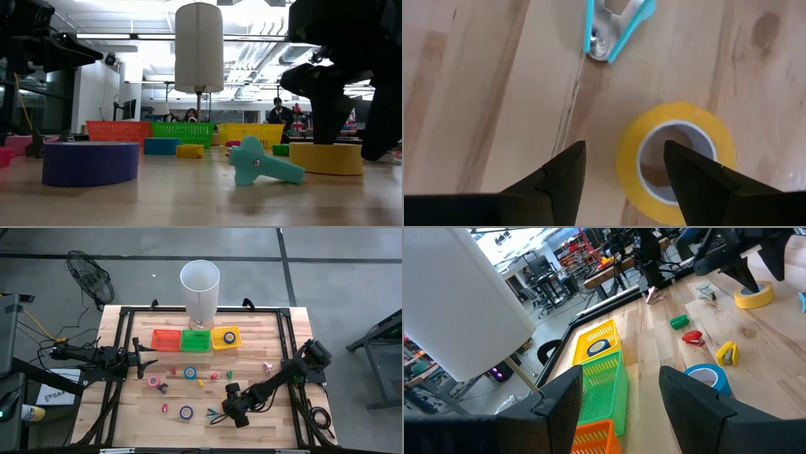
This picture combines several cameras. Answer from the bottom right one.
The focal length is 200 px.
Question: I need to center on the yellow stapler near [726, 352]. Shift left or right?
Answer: Right.

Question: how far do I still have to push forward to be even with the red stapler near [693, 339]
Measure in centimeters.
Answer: 25.3 cm.

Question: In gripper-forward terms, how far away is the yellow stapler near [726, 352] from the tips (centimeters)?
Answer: 18.5 cm.

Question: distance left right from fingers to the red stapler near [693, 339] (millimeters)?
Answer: Right 147 mm.

